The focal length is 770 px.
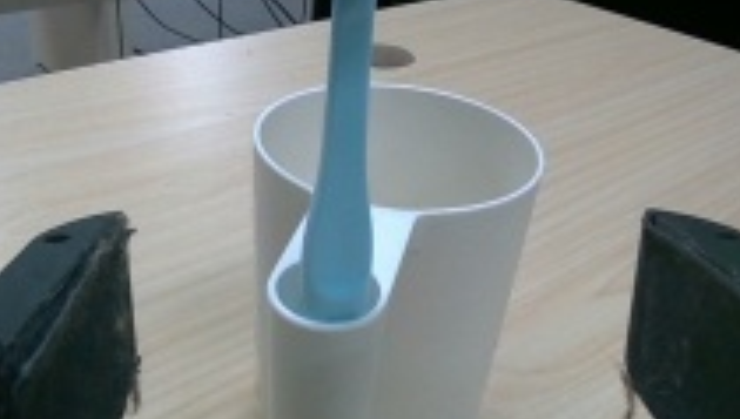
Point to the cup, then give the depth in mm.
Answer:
(424, 294), 179 mm

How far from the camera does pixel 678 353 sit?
0.093 m

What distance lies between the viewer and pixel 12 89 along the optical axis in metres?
0.443

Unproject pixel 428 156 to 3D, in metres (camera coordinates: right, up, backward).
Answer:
(0.017, 0.016, -0.230)

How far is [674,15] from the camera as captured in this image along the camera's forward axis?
1.052 m

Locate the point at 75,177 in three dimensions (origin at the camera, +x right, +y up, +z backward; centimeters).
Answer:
(-14.3, 1.5, -36.1)

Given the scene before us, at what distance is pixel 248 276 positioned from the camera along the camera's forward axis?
1.001 ft

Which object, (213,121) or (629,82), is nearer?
(213,121)

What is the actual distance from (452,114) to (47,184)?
0.220 m

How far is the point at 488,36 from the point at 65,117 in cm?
31.6

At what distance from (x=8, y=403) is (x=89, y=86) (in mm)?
424

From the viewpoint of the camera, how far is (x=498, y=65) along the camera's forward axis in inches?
20.97

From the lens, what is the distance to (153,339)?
10.57 inches

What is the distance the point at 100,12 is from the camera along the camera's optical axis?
135.3 centimetres

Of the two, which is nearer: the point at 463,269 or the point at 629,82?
the point at 463,269

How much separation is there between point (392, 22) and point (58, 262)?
0.536m

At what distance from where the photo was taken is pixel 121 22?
1387 mm

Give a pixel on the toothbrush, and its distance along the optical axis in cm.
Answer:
(347, 135), 11.7 cm

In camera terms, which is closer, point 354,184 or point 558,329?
point 354,184
